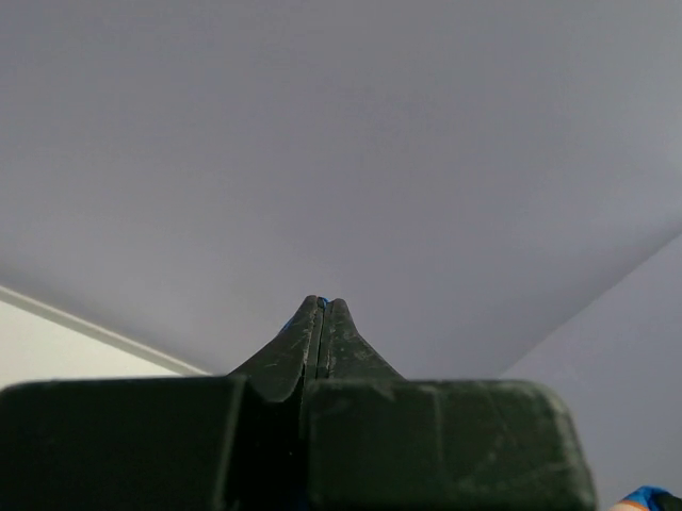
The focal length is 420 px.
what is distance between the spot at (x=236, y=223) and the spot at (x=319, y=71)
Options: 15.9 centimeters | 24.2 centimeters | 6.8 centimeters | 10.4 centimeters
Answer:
24.2 centimeters
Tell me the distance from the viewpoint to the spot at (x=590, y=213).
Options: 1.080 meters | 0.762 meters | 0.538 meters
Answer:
0.762 meters
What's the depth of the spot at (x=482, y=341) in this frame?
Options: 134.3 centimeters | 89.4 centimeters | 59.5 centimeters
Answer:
89.4 centimeters
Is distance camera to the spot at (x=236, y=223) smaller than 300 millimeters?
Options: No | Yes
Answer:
No
